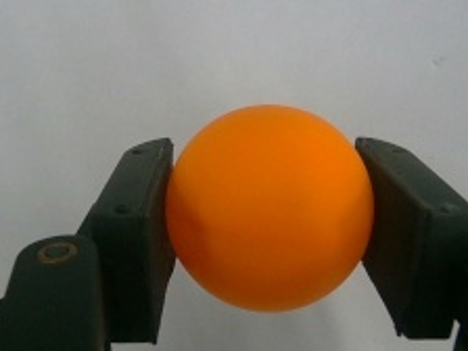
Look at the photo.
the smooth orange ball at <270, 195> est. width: 4.3 cm
